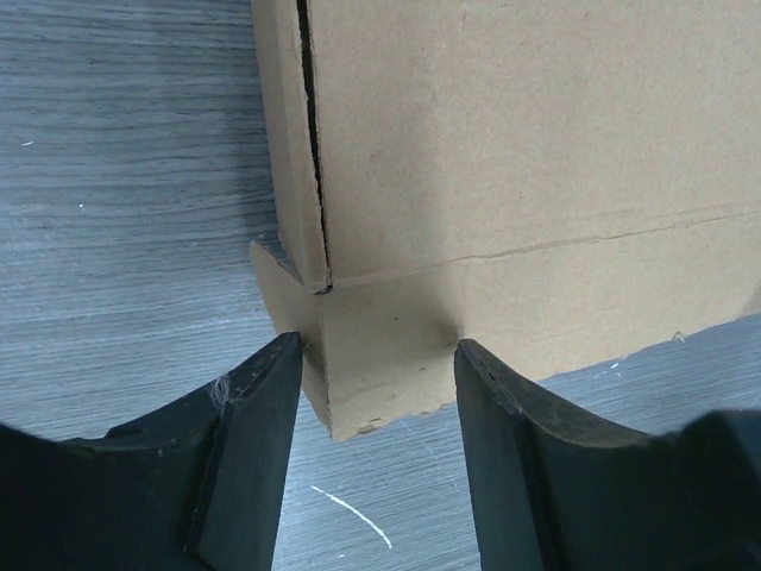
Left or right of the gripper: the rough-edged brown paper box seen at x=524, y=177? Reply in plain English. Right!
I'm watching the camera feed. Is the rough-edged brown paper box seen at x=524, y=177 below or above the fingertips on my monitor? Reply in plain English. In the shot, the rough-edged brown paper box seen at x=524, y=177 is above the fingertips.
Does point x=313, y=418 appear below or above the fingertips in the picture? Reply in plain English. In the picture, point x=313, y=418 is below the fingertips.
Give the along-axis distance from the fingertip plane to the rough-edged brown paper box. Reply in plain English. Around 0.025 meters to go.
